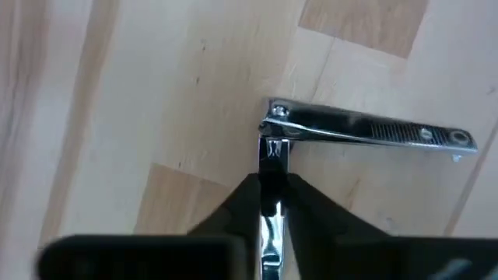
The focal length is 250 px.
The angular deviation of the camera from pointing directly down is 10 deg.
